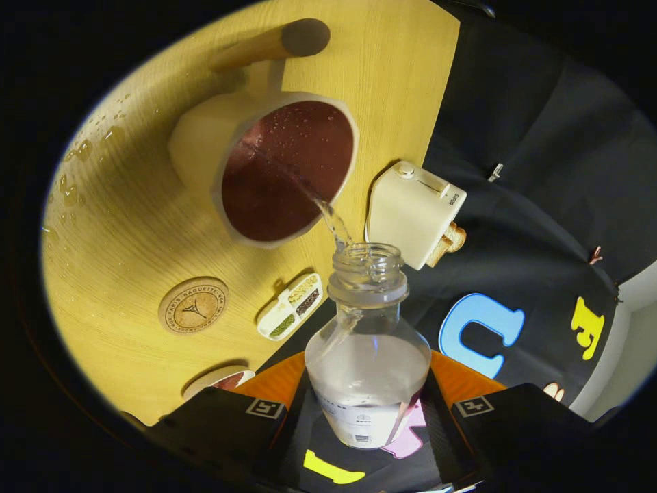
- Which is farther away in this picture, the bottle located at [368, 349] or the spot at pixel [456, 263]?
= spot at pixel [456, 263]
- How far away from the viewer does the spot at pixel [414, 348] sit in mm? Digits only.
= 90
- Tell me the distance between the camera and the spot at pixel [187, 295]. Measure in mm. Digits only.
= 190
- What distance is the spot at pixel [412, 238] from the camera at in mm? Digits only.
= 395
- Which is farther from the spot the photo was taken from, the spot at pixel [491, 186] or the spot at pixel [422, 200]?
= spot at pixel [491, 186]
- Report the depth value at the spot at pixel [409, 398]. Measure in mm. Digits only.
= 80
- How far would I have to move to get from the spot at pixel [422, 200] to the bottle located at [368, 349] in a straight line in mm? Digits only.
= 316
